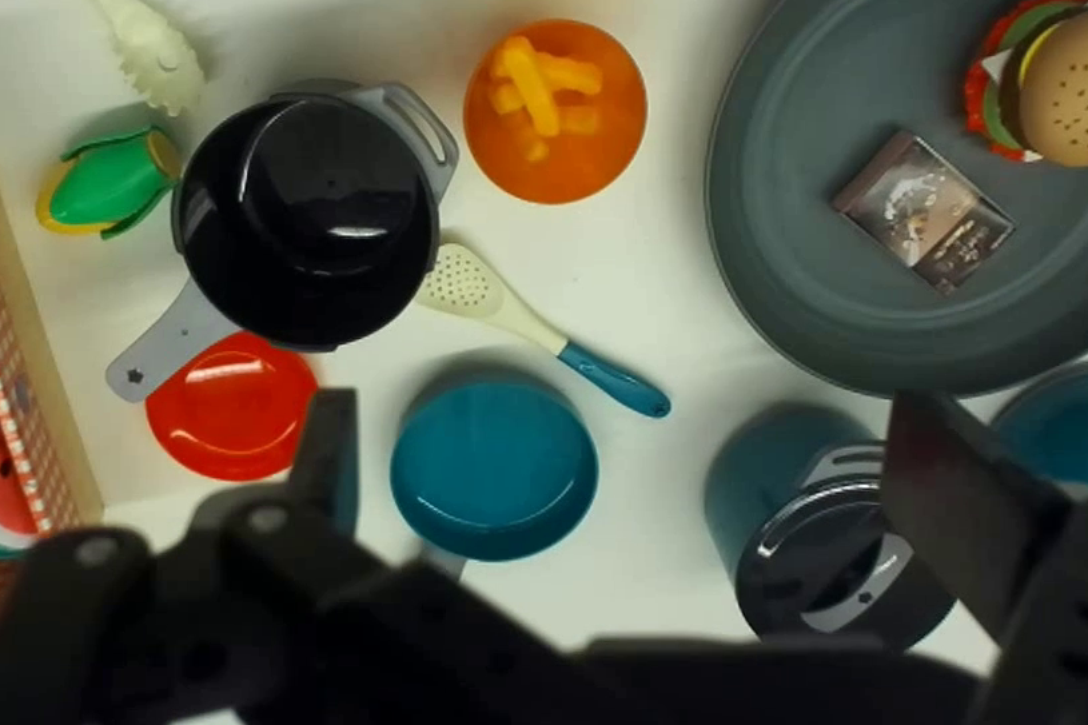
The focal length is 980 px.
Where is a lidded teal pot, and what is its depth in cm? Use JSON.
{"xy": [845, 566], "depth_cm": 48.6}
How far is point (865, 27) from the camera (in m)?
0.471
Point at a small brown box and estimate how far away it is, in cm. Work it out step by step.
Pixel: (923, 211)
Opposite edges: (867, 164), (982, 262)
Apparent size = √((982 − 867)² + (262 − 164)²) = 151 px
True size ≈ 7.9 cm
Depth = focal length × true size ÷ apparent size = 980 × 7.9 ÷ 151 = 51.3 cm
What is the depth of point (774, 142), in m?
0.489
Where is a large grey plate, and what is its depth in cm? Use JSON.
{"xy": [805, 147], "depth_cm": 49.2}
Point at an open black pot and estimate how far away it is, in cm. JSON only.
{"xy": [305, 219], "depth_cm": 50.5}
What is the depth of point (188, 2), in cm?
47.3
